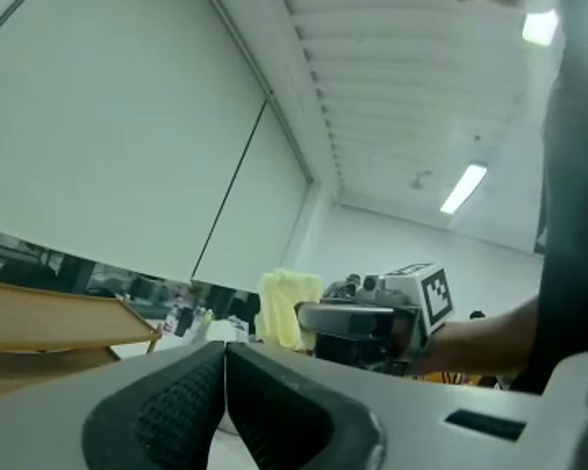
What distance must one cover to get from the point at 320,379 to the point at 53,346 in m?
0.70

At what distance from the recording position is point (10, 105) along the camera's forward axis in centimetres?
44.5

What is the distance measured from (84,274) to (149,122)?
0.89 m

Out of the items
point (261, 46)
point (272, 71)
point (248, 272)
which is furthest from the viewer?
point (248, 272)

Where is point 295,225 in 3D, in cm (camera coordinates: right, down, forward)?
(2.7, -13.6, 350.0)

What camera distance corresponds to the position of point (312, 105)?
238.6cm

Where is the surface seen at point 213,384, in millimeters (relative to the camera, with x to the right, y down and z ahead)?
(-31, 64, 93)

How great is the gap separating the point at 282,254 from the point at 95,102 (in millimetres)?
2783

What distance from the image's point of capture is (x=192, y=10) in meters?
1.08

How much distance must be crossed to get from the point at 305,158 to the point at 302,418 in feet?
10.53

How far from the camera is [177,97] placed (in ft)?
3.90

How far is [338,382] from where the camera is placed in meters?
0.08

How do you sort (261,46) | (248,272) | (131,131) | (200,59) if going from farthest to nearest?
(248,272)
(261,46)
(200,59)
(131,131)

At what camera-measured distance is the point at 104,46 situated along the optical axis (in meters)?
0.71

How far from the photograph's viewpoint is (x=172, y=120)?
1.20 m

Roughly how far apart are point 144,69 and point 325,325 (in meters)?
1.38

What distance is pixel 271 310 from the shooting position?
23.1 centimetres

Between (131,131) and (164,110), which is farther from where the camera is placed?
(164,110)

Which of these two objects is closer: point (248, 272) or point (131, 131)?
point (131, 131)

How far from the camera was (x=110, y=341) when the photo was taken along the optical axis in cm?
57.7

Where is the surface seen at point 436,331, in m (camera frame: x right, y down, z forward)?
(0.165, 0.107, 0.271)

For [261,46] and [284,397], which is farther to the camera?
[261,46]

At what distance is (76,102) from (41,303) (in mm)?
835
